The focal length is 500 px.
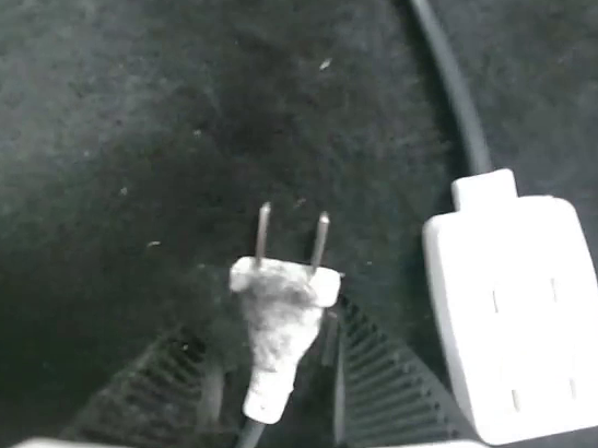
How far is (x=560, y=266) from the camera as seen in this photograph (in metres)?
0.101

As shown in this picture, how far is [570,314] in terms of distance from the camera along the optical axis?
0.337 feet

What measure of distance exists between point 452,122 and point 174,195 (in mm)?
65

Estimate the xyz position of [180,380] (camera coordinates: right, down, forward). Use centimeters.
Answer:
(-2.2, 2.9, 9.1)

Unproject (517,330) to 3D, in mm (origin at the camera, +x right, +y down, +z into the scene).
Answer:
(45, 22, 103)

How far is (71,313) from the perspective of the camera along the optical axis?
122 mm

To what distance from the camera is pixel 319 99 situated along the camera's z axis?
11.0 centimetres

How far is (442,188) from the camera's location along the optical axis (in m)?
0.115

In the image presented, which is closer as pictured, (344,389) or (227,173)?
(344,389)

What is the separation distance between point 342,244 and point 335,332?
2.1 cm

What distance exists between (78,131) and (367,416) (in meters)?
0.085

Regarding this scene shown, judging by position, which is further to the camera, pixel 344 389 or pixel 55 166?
pixel 55 166

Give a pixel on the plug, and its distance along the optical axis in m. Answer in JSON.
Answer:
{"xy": [280, 299], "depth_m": 0.115}

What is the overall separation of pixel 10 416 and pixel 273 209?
8.8 centimetres

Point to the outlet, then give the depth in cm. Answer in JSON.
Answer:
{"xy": [522, 308], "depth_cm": 10.3}

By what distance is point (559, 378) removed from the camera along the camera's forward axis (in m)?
0.105

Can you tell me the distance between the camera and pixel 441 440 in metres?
0.078

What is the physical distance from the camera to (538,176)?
4.52 inches
